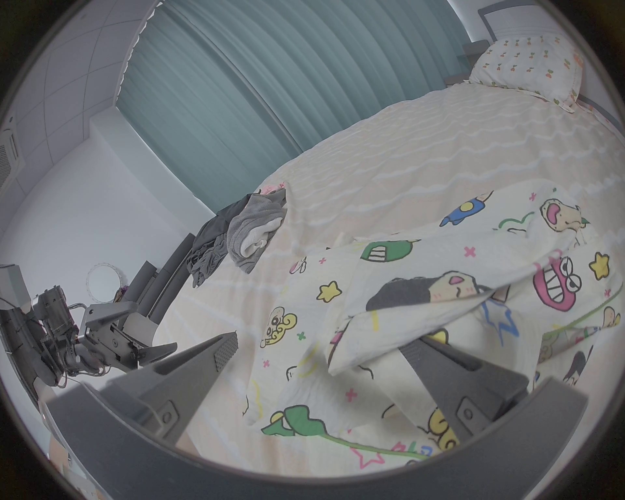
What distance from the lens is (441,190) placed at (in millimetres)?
186

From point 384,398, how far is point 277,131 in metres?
1.672

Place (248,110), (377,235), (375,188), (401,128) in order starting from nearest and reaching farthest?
(377,235)
(375,188)
(401,128)
(248,110)

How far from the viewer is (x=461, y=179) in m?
0.173

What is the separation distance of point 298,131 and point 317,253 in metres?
1.478

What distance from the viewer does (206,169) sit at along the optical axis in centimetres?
168.1

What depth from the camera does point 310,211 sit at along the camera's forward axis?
1.225 feet

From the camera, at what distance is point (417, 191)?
21.2cm

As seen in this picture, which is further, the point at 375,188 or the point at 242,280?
the point at 242,280

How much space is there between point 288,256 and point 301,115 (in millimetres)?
1394

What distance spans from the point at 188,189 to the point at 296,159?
182.9 centimetres

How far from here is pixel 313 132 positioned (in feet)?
4.086

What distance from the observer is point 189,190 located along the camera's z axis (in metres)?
1.965

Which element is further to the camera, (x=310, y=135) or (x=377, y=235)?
(x=310, y=135)

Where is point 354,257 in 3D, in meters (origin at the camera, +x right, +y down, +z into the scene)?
(0.040, 0.007, 0.157)

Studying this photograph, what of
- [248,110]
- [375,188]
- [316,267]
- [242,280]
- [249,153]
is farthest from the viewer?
[249,153]

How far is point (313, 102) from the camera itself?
1.049m

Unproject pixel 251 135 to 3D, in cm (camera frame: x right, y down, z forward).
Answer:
(-56.2, -106.3, 133.4)

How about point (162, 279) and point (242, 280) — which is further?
point (162, 279)

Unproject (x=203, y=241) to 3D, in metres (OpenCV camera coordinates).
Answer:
(-0.448, -0.038, 0.625)

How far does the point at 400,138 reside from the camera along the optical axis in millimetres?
371

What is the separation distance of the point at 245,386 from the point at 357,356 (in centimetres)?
18.1

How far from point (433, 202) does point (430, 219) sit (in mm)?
31
